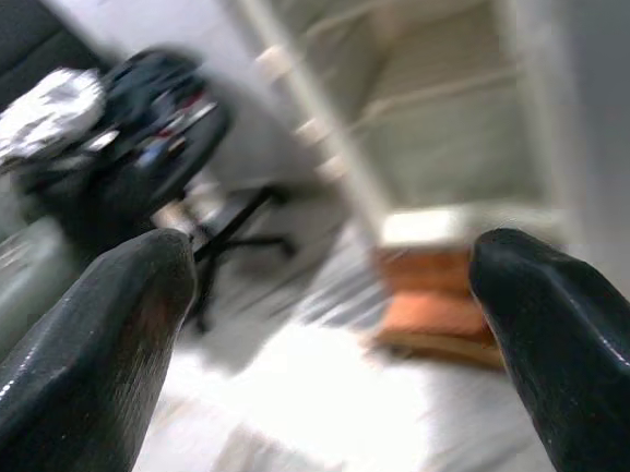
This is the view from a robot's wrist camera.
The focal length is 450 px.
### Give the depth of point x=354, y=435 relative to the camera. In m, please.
0.911

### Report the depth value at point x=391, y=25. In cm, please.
88.3

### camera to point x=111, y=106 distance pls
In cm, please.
110.7

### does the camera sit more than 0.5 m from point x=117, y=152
Yep

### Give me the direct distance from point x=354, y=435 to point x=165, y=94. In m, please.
0.932

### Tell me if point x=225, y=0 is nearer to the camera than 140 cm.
Yep

